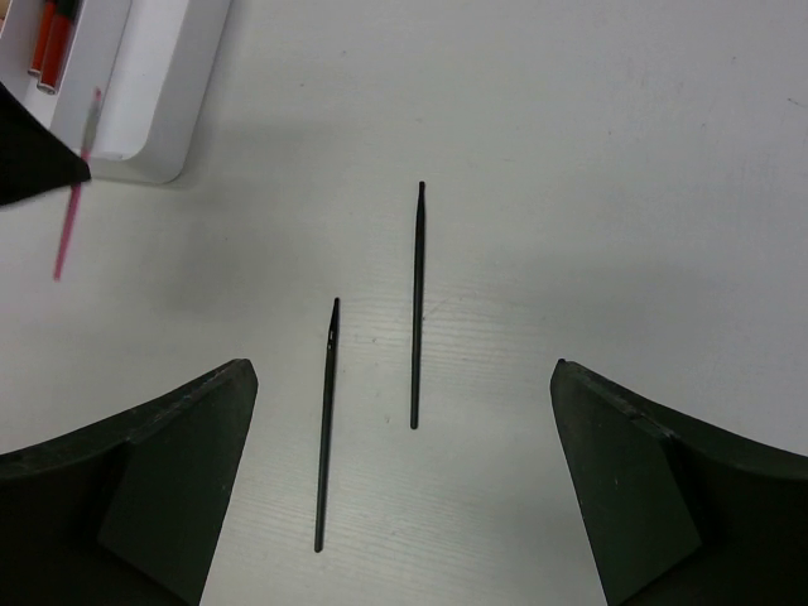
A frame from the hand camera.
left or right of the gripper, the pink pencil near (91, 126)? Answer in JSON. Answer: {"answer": "left"}
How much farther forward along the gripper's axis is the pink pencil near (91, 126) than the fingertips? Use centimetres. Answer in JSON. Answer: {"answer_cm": 28.0}
